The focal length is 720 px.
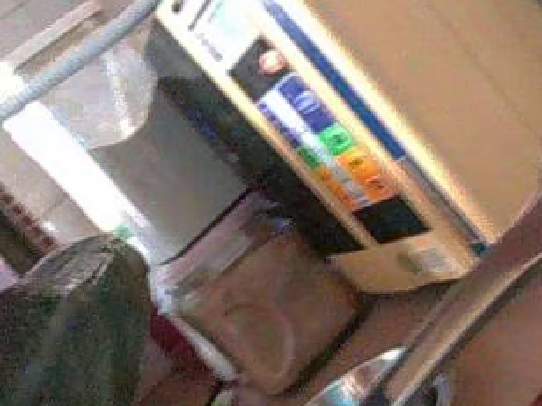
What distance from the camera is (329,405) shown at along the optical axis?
1.473ft

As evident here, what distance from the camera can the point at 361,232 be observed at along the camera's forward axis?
0.509 meters

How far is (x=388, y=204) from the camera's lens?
0.455m

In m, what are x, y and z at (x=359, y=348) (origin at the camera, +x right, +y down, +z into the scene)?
(0.072, 0.118, 0.557)

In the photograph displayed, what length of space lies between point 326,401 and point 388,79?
21.1cm

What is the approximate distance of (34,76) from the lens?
582 mm

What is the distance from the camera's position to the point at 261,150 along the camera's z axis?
541mm

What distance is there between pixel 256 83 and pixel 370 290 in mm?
209

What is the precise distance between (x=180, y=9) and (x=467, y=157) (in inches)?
8.65

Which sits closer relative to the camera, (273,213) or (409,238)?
(409,238)

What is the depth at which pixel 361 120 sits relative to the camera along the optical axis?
41.3cm

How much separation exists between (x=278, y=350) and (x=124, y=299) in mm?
495

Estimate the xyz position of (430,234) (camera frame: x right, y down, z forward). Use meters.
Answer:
(0.102, 0.020, 0.441)

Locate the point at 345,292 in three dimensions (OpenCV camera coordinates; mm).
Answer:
(64, 76, 590)

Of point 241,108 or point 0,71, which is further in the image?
point 0,71

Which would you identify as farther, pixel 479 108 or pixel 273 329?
pixel 273 329

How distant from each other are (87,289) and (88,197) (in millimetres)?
647

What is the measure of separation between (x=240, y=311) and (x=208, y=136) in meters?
0.152

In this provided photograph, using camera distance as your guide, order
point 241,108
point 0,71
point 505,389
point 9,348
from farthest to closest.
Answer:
point 0,71, point 241,108, point 505,389, point 9,348

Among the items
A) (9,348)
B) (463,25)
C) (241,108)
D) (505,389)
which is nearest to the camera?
(9,348)

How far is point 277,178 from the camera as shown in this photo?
55.4 cm

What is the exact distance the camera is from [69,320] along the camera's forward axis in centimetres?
7.7

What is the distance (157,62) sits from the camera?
22.75 inches
